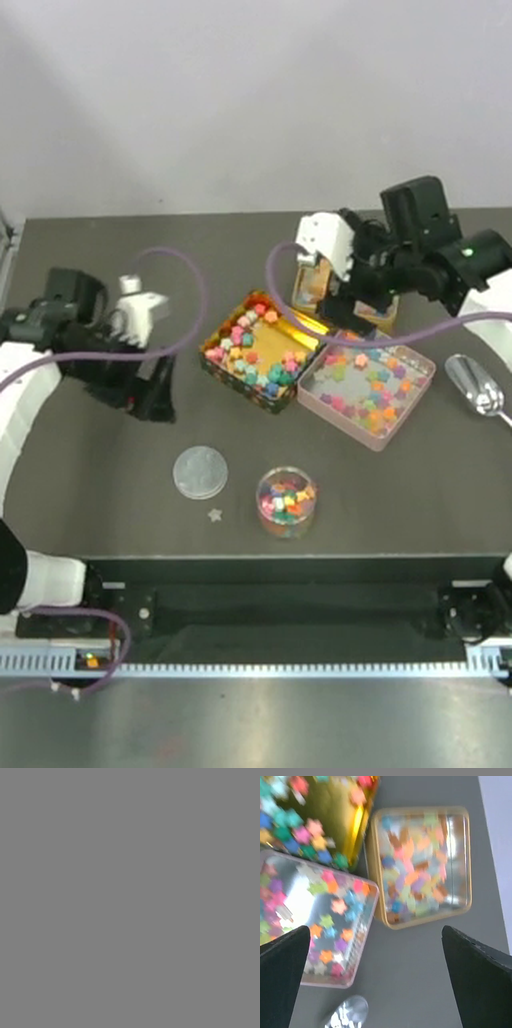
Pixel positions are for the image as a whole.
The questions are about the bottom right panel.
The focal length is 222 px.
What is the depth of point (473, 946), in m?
0.105
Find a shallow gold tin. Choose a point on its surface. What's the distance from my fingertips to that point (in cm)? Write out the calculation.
Where the fingertips would meet: at (375, 931), depth ~ 14.9 cm
Shallow gold tin: at (467, 859), depth ~ 45.3 cm
Forward = object depth - fingertip depth = 45.3 - 14.9 = 30.4 cm
Right of the fingertips ~ 18.1 cm
Down from the fingertips ~ -10.5 cm
Straight-line distance = sqrt(forward**2 + right**2 + down**2) = sqrt(30.4**2 + 18.1**2 + (-10.5)**2) = 36.9 cm
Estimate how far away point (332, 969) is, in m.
0.374
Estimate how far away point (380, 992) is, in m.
0.431
